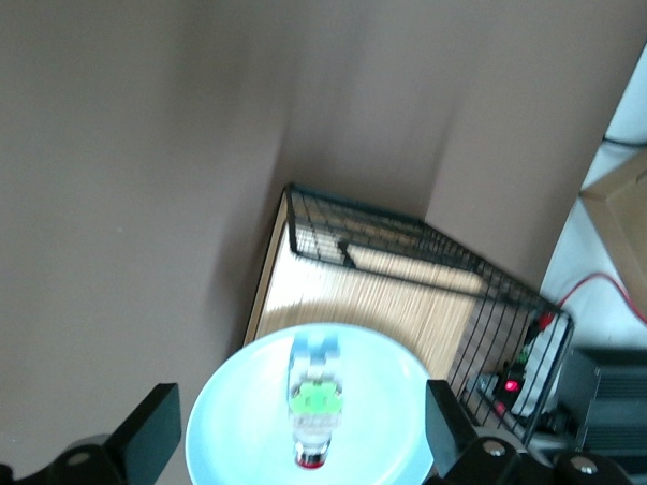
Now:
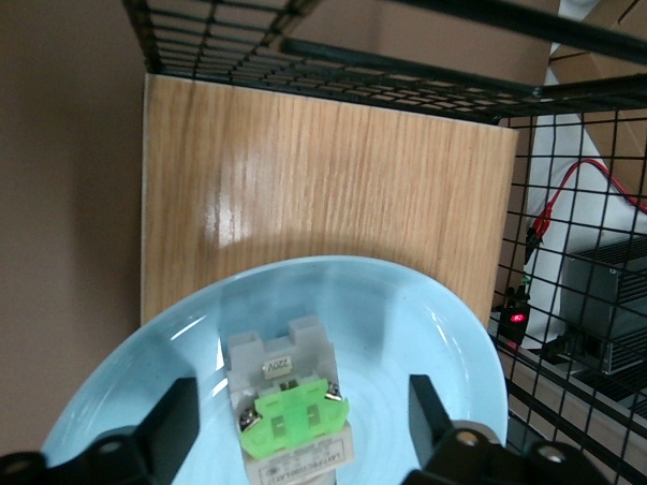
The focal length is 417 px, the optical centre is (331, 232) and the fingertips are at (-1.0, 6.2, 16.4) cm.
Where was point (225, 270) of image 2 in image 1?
[300, 322]
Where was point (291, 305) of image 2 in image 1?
[329, 344]
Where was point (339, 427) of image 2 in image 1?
[338, 410]
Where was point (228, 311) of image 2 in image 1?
[297, 340]
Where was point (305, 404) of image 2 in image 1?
[322, 395]
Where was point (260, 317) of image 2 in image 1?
[312, 346]
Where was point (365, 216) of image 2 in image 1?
[378, 308]
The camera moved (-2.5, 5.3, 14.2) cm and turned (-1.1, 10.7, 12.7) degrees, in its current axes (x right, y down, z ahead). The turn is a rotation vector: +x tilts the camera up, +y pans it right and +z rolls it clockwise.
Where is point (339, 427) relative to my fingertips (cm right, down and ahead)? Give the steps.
Match in image 1: (338, 410)
Lens distortion: small
With the camera's turn undone = (338, 410) rotated by (1.1, -10.7, -12.7) degrees = (299, 404)
Parallax in x = 299 - 339 = -40 px
Pixels from centre = 299 - 331 = -32 px
Depth = (focal length * move right - pixels from centre * move ahead) / parallax = (417 * (-2.5) - (-32) * 14.2) / (-40) = (-1042.5 - (-454.4)) / (-40) = -588.1 / (-40) = 14.7 cm
Right of the camera = (x - centre x) * depth / focal length = (339 - 331) * 14.7 / 417 = 0.3 cm
Down from the camera = (y - centre y) * depth / focal length = (427 - 232) * 14.7 / 417 = 6.9 cm
Offset = (right, down, depth) - fingertips = (0.3, 6.9, 14.7) - (-1.0, 6.2, 16.4) = (1.3, 0.7, -1.7) cm
Between the fingers? yes
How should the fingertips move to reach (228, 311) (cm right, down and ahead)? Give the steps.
Match in image 1: (297, 340)
Lens distortion: small
With the camera's turn undone = (297, 340) rotated by (1.1, -10.7, -12.7) degrees = (242, 348)
Parallax in y = 348 - 311 = 37 px
Pixels from centre = 348 - 232 = 116 px
Depth = (focal length * move down - pixels from centre * move ahead) / parallax = (417 * 5.3 - 116 * 14.2) / 37 = (2210.1 - 1647.2) / 37 = 562.9 / 37 = 15.2 cm
Right of the camera = (x - centre x) * depth / focal length = (228 - 331) * 15.2 / 417 = -3.8 cm
Down from the camera = (y - centre y) * depth / focal length = (311 - 232) * 15.2 / 417 = 2.9 cm
Offset = (right, down, depth) - fingertips = (-3.8, 2.9, 15.2) - (-1.0, 6.2, 16.4) = (-2.8, -3.3, -1.2) cm
Between the fingers? no
